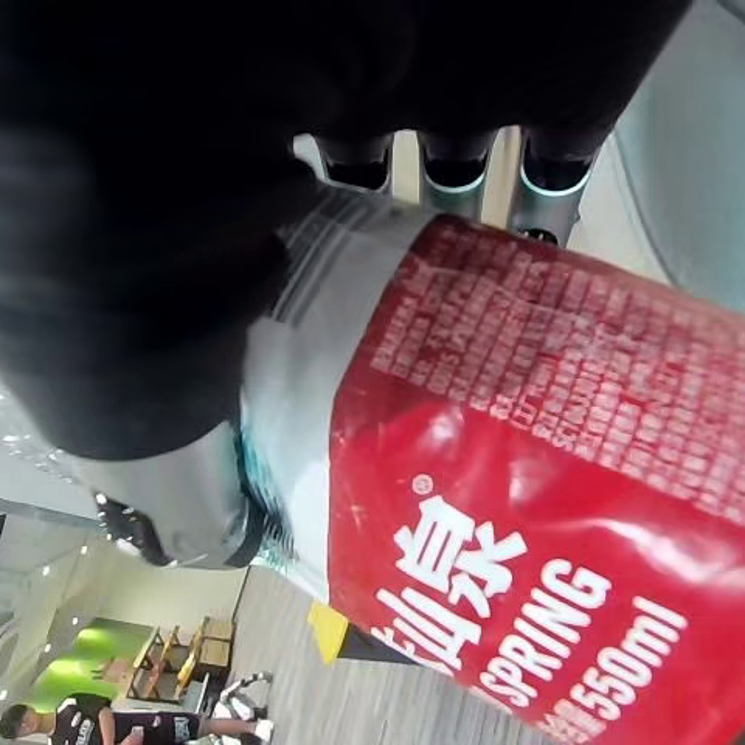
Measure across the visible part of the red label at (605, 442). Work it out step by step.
Actual span ≈ 7.7 cm
Opposite edges: (501, 704), (667, 288)
Span in the image = √((667 - 501)² + (704 - 288)²) = 448 px
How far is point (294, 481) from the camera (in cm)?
8.0
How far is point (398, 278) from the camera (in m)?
0.076
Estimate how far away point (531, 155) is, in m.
0.107
